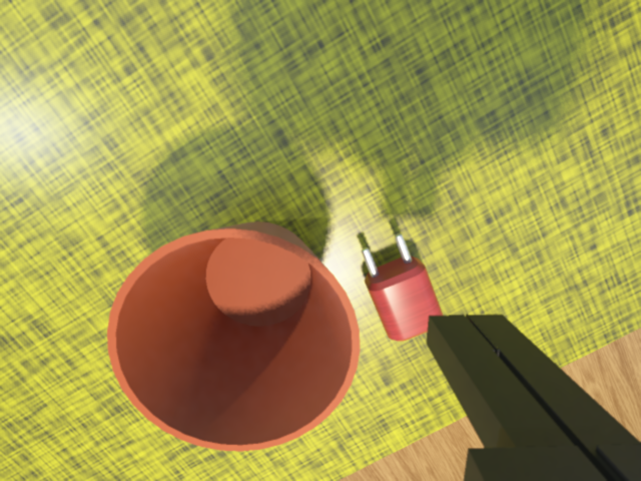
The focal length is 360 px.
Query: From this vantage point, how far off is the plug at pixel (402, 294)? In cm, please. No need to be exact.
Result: 18 cm
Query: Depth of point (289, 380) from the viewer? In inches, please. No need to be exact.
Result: 7 in
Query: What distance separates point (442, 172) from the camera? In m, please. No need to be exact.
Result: 0.19 m
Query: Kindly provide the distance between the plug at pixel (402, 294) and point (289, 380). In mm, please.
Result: 69 mm
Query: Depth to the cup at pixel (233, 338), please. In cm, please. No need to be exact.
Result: 19 cm
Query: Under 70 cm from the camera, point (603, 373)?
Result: no
